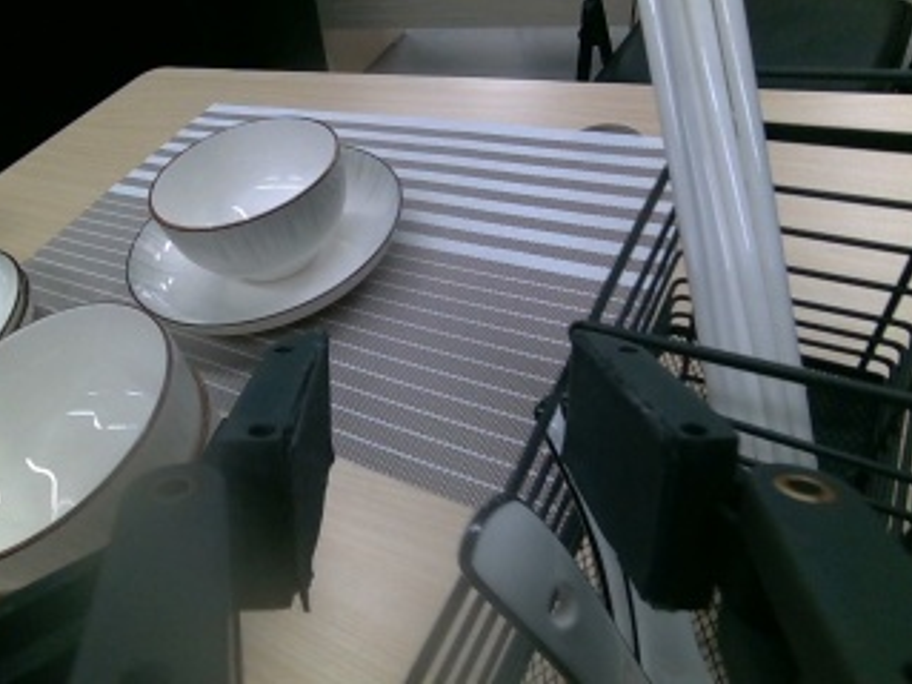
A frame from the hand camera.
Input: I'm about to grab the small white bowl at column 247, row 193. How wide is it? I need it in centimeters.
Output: 11.5 centimeters.
